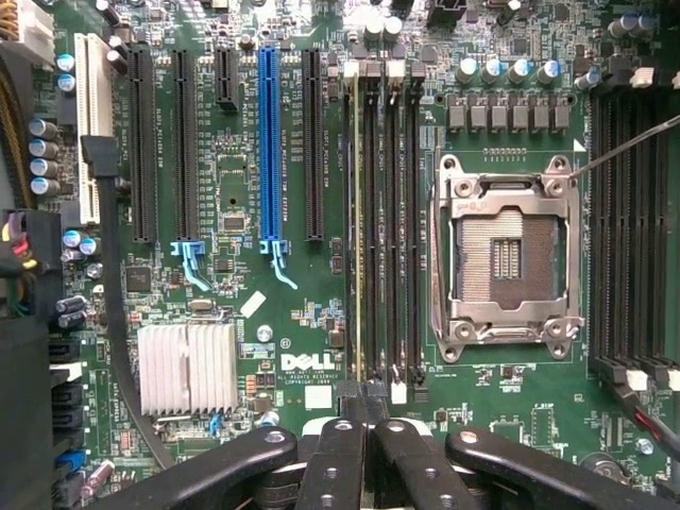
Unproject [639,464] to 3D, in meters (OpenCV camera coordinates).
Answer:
(0.159, 0.108, 0.219)

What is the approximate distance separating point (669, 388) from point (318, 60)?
240 mm

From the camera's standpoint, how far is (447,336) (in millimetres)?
208

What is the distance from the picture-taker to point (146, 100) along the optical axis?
0.200m

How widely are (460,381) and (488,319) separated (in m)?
0.035

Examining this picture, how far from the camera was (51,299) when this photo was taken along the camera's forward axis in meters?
0.195

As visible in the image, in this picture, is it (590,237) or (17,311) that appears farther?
(590,237)

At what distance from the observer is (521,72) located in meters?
0.200

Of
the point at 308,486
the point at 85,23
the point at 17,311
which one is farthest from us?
the point at 85,23

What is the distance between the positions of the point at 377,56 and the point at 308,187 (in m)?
0.074

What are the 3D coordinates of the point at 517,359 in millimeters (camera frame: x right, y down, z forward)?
(92, 51, 214)

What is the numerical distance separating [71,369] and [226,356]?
7.7cm

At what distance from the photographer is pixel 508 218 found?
207mm

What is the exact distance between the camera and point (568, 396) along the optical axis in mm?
215

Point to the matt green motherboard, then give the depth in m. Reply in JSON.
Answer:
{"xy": [244, 319], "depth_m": 0.209}

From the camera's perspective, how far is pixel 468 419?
0.214 meters

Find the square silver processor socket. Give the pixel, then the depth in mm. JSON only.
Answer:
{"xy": [508, 255], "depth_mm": 210}

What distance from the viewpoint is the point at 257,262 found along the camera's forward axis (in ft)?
0.682

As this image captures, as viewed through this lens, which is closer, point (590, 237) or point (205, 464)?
point (205, 464)
